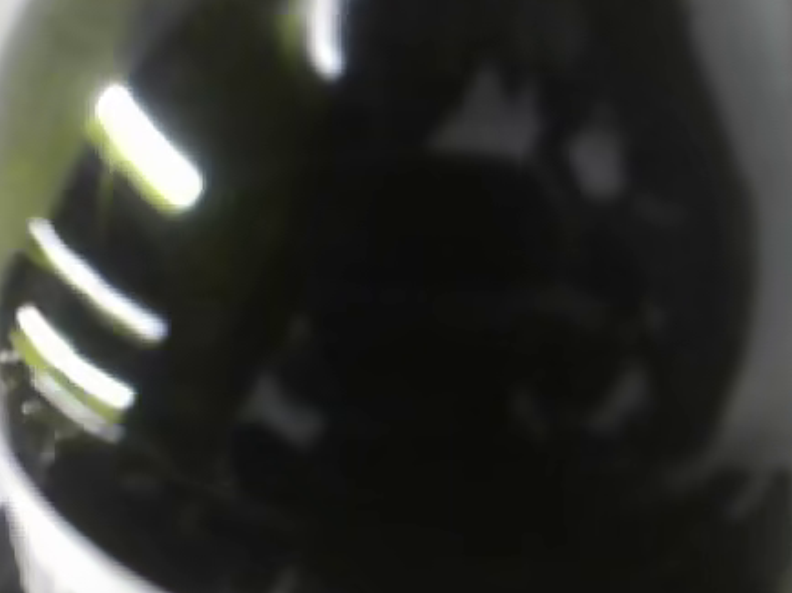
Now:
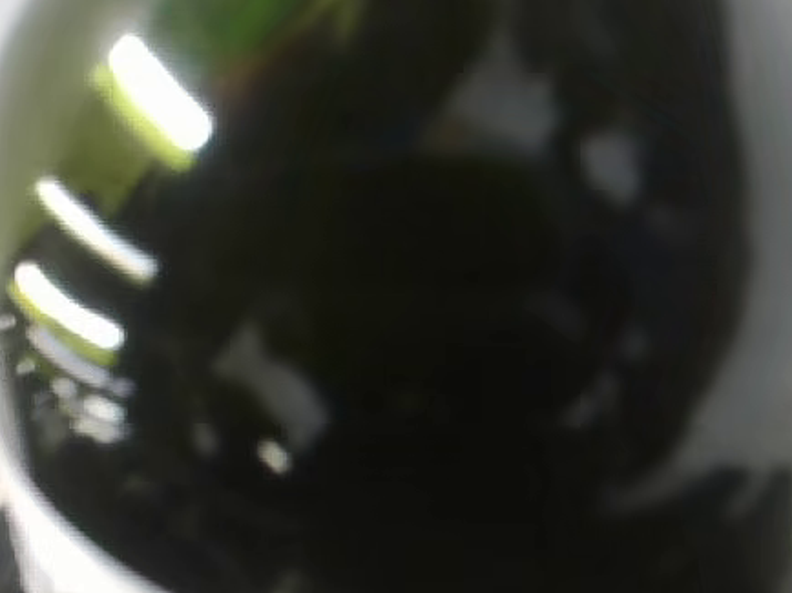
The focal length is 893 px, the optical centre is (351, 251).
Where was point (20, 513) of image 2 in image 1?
on the gripper
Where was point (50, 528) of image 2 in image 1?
on the gripper
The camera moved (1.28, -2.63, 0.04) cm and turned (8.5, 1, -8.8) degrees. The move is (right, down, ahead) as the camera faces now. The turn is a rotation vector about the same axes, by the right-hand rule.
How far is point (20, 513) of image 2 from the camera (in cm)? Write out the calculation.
Same point in image 1: it moves with the camera, so can't triangulate
Depth: about 9.2 cm
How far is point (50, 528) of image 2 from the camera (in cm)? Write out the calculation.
Same point in image 1: it moves with the camera, so can't triangulate
Depth: about 8.9 cm
